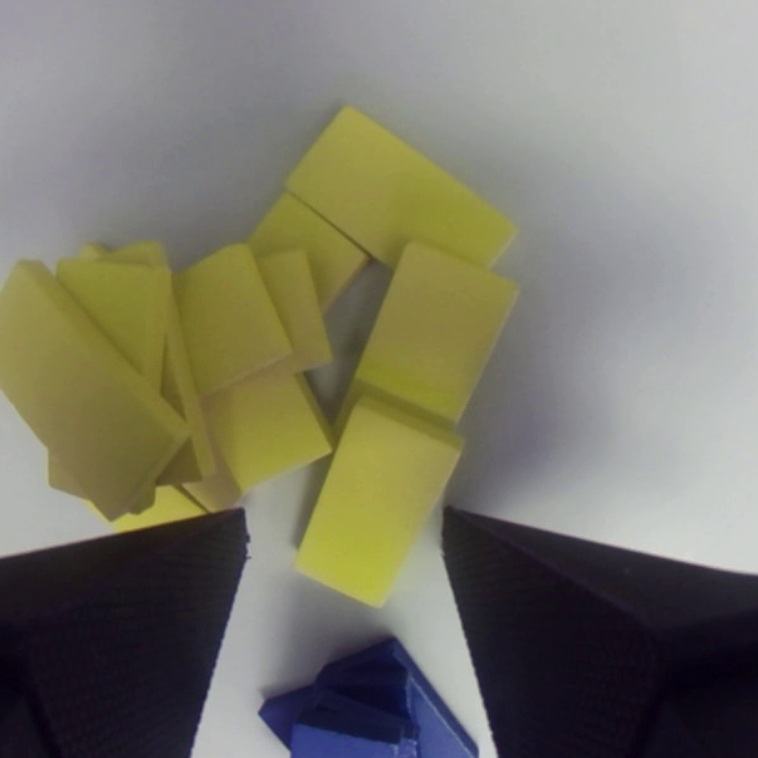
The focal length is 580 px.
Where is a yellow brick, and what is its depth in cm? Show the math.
Pixel: (366, 182)
Edges: (367, 251), (433, 163)
Apparent span = √((433 − 367)² + (251 − 163)²) = 110 px
Physical span ≈ 2.1 cm
Distance from the camera = focal length × physical span / apparent span = 580 × 2.1 / 110 = 11.1 cm
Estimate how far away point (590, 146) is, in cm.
10.0
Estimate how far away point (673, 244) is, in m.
0.10
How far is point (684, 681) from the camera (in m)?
0.05
